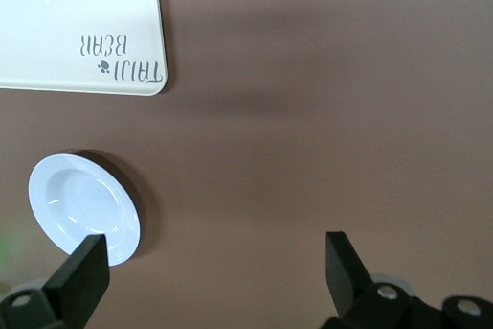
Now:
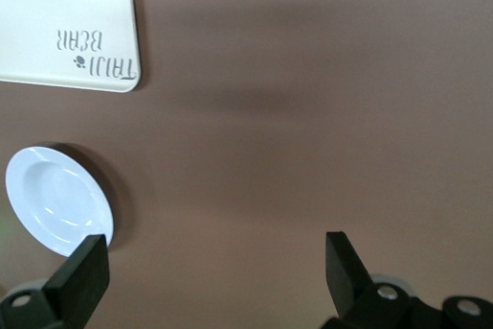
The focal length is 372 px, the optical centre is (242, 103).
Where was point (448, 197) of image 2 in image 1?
[483, 187]
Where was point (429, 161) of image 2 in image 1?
[463, 152]
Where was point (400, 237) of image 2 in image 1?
[434, 229]
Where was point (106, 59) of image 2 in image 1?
[131, 63]
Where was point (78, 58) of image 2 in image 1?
[103, 63]
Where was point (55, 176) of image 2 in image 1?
[79, 183]
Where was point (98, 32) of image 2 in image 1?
[122, 36]
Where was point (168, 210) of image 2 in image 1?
[196, 213]
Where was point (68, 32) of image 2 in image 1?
[92, 37]
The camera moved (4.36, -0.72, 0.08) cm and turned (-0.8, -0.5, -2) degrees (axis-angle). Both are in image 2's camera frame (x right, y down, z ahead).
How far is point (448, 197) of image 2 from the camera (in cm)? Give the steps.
Same point in image 1: (483, 187)
Lens distortion: small
Corrected for the turn = (483, 187) rotated by (0.8, 0.5, 2) degrees = (484, 190)
Shift in x = 484 - 448 = 36 px
Pixels from centre = 484 - 242 = 242 px
Depth = (focal length * move right - pixels from centre * move ahead) / shift = (372 * 4.36 - 242 * 0.08) / 36 = (1621.92 - 19.36) / 36 = 1602.56 / 36 = 44.5 cm
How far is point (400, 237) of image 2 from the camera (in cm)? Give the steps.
Same point in image 1: (434, 229)
Lens distortion: small
Corrected for the turn = (434, 229) rotated by (0.8, 0.5, 2) degrees = (433, 230)
Shift in x = 433 - 400 = 33 px
Pixels from centre = 433 - 242 = 191 px
Depth = (focal length * move right - pixels from centre * move ahead) / shift = (372 * 4.36 - 191 * 0.08) / 33 = (1621.92 - 15.28) / 33 = 1606.64 / 33 = 48.7 cm
